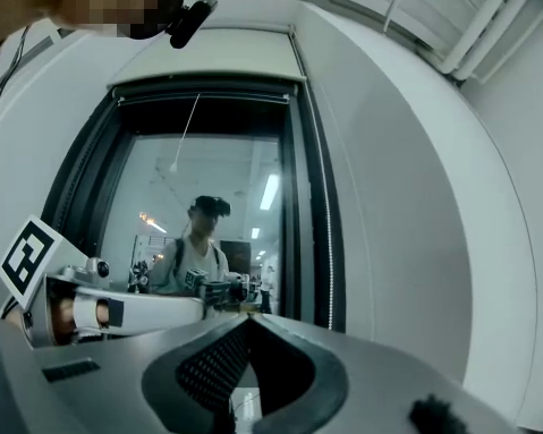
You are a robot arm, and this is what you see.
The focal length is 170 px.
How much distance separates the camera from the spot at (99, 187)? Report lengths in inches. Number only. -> 16.4
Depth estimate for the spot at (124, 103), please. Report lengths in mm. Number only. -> 439
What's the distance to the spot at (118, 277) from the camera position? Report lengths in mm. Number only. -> 425
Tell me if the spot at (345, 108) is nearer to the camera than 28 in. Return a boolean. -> true
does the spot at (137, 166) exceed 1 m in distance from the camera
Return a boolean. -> false
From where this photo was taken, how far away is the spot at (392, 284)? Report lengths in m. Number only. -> 0.194
